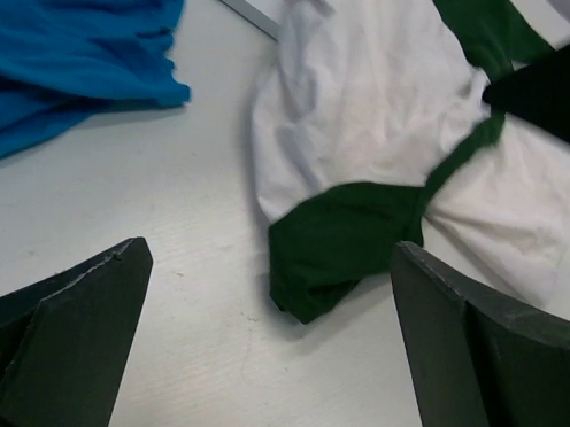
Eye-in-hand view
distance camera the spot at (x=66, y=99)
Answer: about 328 mm
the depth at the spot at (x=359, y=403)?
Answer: about 287 mm
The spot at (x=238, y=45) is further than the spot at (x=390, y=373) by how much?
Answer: about 122 mm
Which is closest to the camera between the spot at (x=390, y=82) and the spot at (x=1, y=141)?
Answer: the spot at (x=1, y=141)
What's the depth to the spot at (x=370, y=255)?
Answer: about 297 mm
